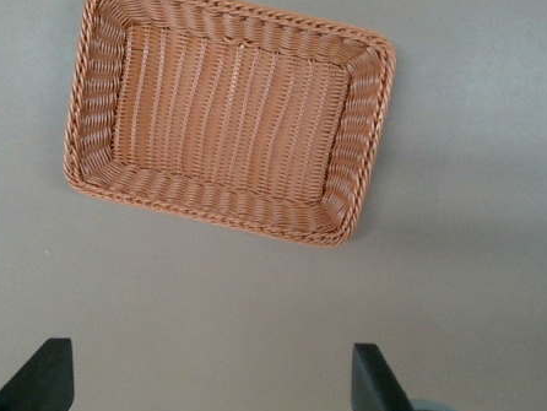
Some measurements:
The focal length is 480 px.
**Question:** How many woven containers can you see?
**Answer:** Just one.

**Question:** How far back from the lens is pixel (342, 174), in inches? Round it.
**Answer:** 23 inches

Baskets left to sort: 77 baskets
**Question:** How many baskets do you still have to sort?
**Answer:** 77 baskets.

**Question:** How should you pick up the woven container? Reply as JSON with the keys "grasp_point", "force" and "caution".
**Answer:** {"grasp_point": "the braided rim on one side", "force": "gentle but firm", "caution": "keep it level and avoid crushing the woven wall"}

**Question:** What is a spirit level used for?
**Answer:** A spirit level is used to check whether a surface is perfectly horizontal or vertical.

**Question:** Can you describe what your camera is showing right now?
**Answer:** I'm looking at an empty, rectangular, orange-brown woven basket on a plain grey surface, with the dark tips of my gripper at the bottom edge.

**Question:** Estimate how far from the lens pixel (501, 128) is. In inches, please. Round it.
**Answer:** 23 inches

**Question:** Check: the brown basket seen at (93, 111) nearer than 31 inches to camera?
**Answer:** yes

